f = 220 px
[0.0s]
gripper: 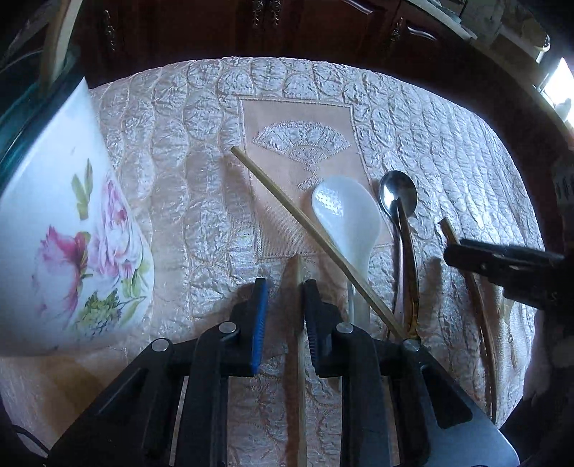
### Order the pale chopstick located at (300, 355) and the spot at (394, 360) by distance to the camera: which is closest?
the spot at (394, 360)

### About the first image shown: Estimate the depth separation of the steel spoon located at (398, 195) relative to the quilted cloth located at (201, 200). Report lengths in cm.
about 2.3 cm

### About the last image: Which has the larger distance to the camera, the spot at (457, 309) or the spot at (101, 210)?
the spot at (457, 309)

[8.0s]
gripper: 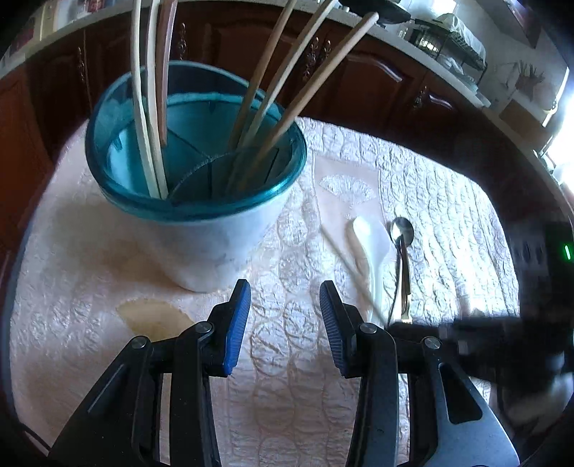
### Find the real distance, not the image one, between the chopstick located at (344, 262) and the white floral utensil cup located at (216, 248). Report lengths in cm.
about 14.9 cm

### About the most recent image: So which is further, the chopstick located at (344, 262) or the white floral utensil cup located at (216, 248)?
the chopstick

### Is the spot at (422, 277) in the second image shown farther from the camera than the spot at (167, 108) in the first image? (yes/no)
yes

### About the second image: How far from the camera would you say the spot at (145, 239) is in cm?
about 9.0 cm

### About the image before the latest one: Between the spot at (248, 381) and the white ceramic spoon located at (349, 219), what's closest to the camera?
the spot at (248, 381)

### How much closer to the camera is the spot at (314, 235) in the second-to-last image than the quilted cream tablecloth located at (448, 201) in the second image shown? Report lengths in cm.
18.3 cm

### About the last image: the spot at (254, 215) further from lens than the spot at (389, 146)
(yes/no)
no

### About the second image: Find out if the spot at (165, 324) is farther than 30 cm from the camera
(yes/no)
no

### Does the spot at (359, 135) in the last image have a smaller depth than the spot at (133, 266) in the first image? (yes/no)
no

